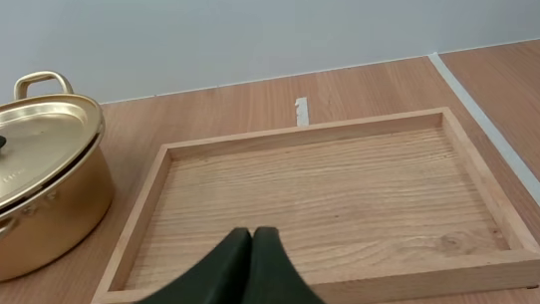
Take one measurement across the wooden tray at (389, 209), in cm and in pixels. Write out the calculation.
True size ≈ 25.9 cm
Edge pixels: (122, 234), (505, 195)
Size in the image = √((505 - 122)² + (234 - 195)²) = 385 px
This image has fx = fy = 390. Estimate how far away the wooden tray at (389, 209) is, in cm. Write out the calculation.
Depth = focal length · true size / size in the image = 390 · 25.9 / 385 = 26.2 cm
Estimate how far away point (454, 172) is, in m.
0.290
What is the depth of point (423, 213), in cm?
26.4
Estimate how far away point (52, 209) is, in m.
0.265
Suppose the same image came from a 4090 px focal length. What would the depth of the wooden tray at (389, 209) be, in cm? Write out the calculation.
Depth = focal length · true size / size in the image = 4090 · 25.9 / 385 = 275.1 cm
